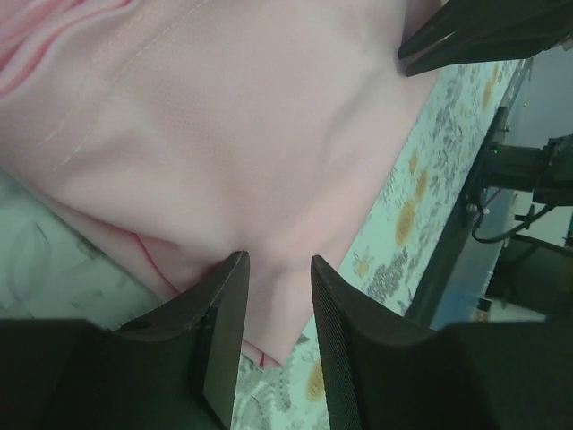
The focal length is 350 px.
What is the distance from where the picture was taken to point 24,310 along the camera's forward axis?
0.094 metres

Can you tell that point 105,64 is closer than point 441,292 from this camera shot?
Yes

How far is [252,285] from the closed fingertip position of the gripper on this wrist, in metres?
0.021

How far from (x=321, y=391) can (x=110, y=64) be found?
106 millimetres

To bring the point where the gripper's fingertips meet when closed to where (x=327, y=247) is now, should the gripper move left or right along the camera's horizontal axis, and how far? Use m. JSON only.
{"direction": "right", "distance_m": 0.029}

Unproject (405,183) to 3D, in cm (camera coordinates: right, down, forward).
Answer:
(10.4, -2.9, 28.9)

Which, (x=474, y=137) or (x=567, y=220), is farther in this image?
(x=567, y=220)

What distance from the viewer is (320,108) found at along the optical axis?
174 mm

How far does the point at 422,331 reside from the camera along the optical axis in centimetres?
7.0

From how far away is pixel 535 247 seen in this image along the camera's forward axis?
201.6cm

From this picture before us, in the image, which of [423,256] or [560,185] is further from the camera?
[560,185]

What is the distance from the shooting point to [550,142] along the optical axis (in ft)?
1.491

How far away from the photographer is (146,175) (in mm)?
108

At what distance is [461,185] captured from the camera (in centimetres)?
44.0

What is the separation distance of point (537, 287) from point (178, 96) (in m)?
2.374

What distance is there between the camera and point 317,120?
0.173m

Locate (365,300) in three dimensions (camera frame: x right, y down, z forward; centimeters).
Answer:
(2.3, 2.2, 9.3)

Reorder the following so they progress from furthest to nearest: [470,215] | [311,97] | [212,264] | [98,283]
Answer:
1. [470,215]
2. [311,97]
3. [212,264]
4. [98,283]

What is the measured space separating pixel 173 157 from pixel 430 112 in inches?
10.15

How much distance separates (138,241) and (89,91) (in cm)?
4.6

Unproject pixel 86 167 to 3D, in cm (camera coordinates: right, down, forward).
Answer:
(-5.2, -1.3, 9.3)

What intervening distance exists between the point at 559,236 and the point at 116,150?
2660 mm

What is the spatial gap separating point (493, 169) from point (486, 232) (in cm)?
18.7

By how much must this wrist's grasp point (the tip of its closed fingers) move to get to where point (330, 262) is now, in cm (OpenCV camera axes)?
(3.2, 0.8, 5.9)

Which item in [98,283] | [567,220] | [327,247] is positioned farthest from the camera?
[567,220]

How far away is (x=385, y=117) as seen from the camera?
0.227m

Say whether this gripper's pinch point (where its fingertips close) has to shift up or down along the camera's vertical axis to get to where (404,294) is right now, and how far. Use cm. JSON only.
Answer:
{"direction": "down", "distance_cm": 5.9}
